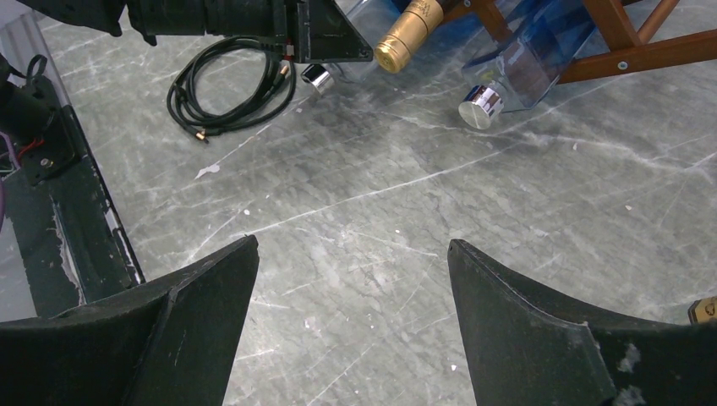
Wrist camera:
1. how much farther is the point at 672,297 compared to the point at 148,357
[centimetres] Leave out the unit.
23.1
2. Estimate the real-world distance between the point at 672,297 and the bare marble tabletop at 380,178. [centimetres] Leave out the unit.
28.2
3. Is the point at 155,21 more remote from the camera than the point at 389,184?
no
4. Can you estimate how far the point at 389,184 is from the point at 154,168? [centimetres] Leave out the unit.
30.3
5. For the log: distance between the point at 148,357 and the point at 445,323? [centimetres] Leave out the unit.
29.2
